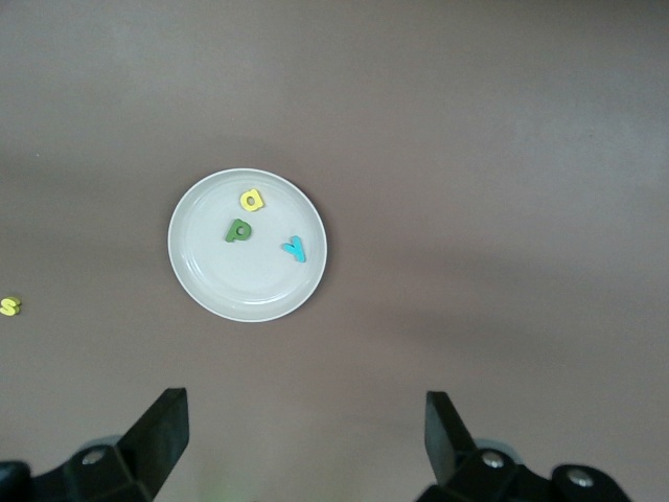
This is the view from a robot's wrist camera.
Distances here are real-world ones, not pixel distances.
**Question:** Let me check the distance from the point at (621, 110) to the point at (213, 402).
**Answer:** 664 millimetres

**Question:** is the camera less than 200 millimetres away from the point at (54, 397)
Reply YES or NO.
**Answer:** NO

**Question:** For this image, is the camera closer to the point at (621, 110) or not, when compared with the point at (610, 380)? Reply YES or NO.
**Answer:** YES

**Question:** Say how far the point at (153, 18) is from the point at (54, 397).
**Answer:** 540 millimetres

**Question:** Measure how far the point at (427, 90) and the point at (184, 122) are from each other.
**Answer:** 296 millimetres

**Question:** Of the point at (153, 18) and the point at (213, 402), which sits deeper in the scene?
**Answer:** the point at (213, 402)

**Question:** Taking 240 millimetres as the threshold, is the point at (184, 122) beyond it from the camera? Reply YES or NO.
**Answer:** YES

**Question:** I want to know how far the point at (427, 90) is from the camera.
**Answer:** 482 millimetres

